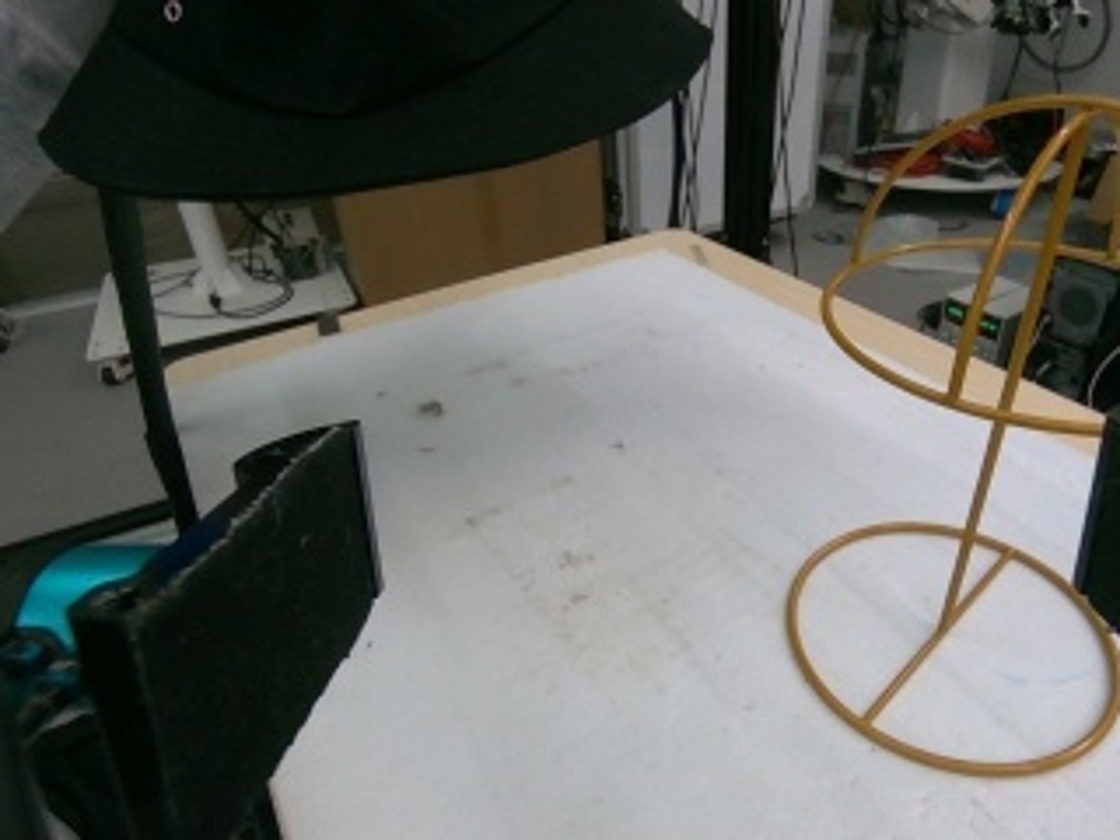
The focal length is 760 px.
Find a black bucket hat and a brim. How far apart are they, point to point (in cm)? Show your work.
Black bucket hat: pixel (239, 99), depth ≈ 31.8 cm
Brim: pixel (145, 134), depth ≈ 30.7 cm
Difference in the image plane ≈ 3.8 cm
Depth difference = 31.8 - 30.7 = 1.1 cm
Total distance = √(difference in the image plane² + depth difference²) = √(3.8² + 1.1²) = 4.0 cm
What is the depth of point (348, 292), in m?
2.248
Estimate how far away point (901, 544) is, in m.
0.438
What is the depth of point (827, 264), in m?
2.600
